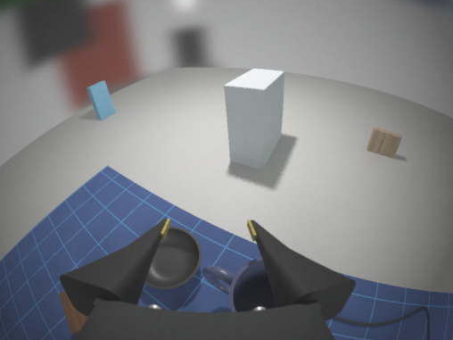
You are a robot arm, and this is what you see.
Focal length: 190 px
Find the gripper displacement, left-right and up-down in the camera view, that aligns it with the bowl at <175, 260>. (Unit: cm) Answer in a sentence.
=> The gripper is lined up with the bowl once it moves 4.5 cm to the left and 9.9 cm down.
Move the jaws to point at the surface at <58, 269>: how far each way in cm? Answer in a sentence.
=> Before approaching the surface at <58, 269>, the arm must first move 24.9 cm to the left and 14.6 cm down.
In the approach direction, what's the distance between the fingertips and the bowl in cm? Answer in a sentence.
=> Moving straight along its axis, the tool tip reaches the level of the bowl after 7.4 cm.
I'd like to know the vertical offset, gripper frame, from my fingers' line to the surface at <29, 274>. (Unit: cm) Answer in a sentence.
=> In the end effector's frame, the surface at <29, 274>'s up/down displacement from the approach line is 17.0 cm down.
